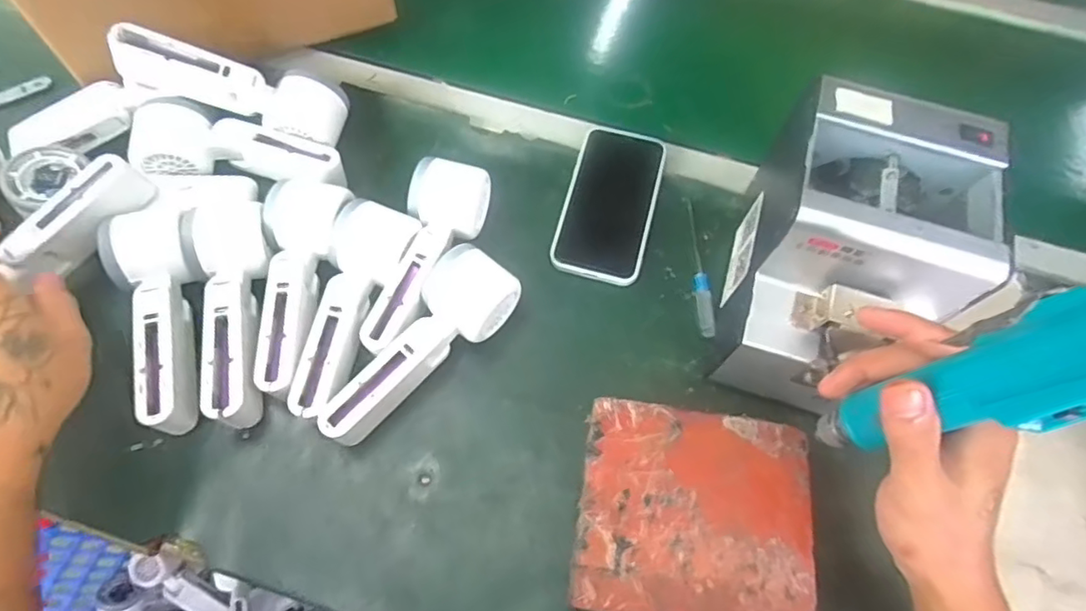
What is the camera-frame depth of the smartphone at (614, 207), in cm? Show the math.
Opposite edges: (627, 133), (590, 279)
True span parallel to the image plane ≈ 12.8 cm
Span in the image = √((627 − 590)² + (279 − 133)²) = 151 px
Focal length ≈ 590 px
Distance = focal length × true span ÷ span in the image = 590 × 12.8 ÷ 151 = 50.0 cm
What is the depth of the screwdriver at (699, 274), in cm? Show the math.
Opposite edges: (686, 199), (710, 338)
True span parallel to the image plane ≈ 11.6 cm
Span in the image = √((710 − 686)² + (338 − 199)²) = 141 px
Distance = focal length × true span ÷ span in the image = 590 × 11.6 ÷ 141 = 48.5 cm
